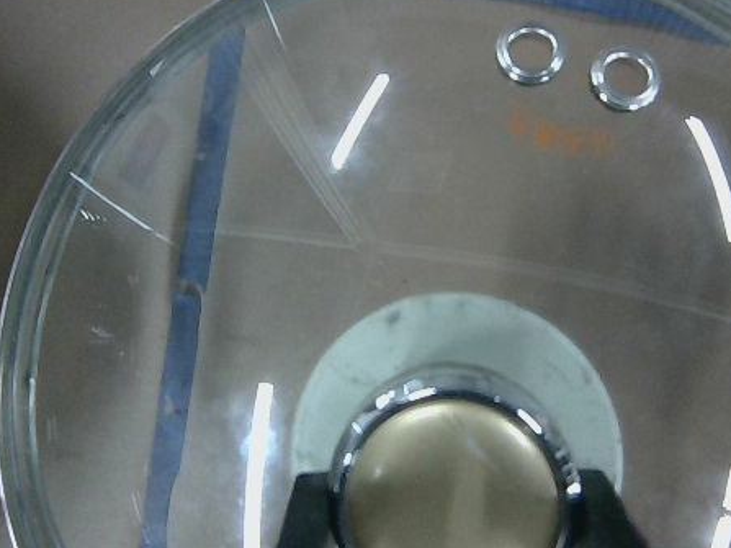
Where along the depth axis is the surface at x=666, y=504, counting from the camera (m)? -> 0.232 meters
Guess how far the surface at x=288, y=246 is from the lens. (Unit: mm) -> 234 millimeters
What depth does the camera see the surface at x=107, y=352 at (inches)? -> 9.4 inches
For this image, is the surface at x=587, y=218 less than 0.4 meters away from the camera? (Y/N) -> Y
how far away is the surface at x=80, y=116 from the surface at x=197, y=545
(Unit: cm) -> 14.4 centimeters
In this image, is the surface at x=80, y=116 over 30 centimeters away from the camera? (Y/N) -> N
